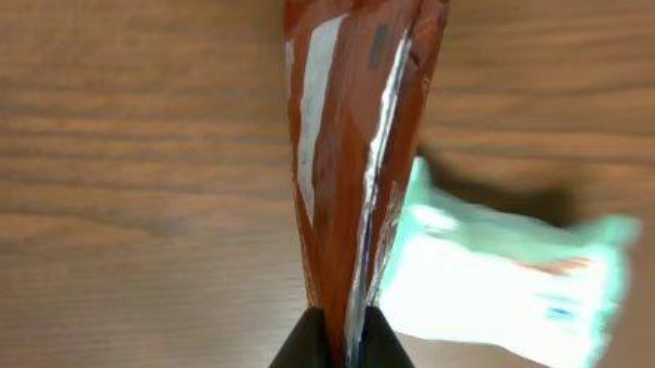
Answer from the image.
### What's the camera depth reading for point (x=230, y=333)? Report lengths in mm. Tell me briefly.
Seen from the camera, point (x=230, y=333) lies at a depth of 242 mm.

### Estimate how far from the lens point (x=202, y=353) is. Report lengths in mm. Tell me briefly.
Point (x=202, y=353) lies at roughly 242 mm from the camera.

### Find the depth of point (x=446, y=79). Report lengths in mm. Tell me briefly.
Point (x=446, y=79) appears at a camera distance of 231 mm.

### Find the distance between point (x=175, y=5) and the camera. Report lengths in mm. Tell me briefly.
From the lens, point (x=175, y=5) is about 225 mm away.

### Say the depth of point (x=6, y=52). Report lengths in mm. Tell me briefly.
The estimated depth of point (x=6, y=52) from the camera is 227 mm.

